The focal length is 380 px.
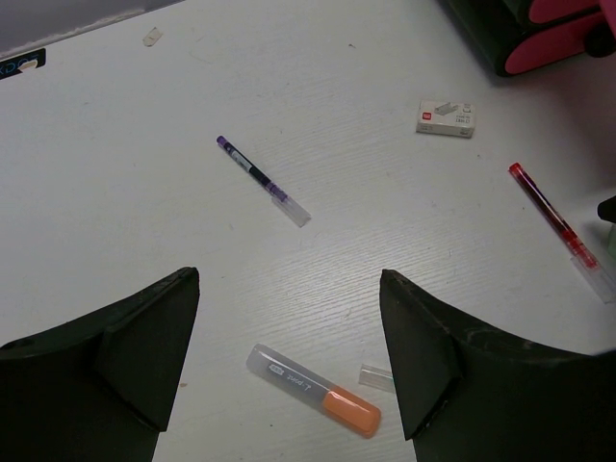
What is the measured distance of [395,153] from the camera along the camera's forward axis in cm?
38.7

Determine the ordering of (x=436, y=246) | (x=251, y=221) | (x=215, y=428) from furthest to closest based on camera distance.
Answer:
(x=251, y=221) > (x=436, y=246) > (x=215, y=428)

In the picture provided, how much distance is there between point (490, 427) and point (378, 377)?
265mm

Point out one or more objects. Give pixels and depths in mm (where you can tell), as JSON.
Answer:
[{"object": "purple pen", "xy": [262, 180], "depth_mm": 392}, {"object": "grey orange-capped pen", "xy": [313, 390], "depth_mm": 313}, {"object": "small clear cap", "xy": [377, 377]}]

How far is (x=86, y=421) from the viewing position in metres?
0.07

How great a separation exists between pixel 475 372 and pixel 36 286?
44.9 centimetres

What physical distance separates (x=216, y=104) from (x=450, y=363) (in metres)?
0.43

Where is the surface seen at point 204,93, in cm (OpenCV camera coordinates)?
(-11.6, -16.9, 45.2)

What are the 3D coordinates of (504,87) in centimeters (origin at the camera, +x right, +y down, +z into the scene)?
(21.7, -15.7, 39.7)

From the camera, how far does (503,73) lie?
384mm

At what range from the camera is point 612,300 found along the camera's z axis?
1.017 ft

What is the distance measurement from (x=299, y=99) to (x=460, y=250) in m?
0.24

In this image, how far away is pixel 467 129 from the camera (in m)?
0.37

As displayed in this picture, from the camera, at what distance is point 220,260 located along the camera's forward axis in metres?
0.37

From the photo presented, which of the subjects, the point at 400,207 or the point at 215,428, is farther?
the point at 400,207

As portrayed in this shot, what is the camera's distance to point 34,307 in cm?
38.3

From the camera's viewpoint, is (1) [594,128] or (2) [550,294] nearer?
(2) [550,294]

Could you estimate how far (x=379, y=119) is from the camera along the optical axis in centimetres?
40.4
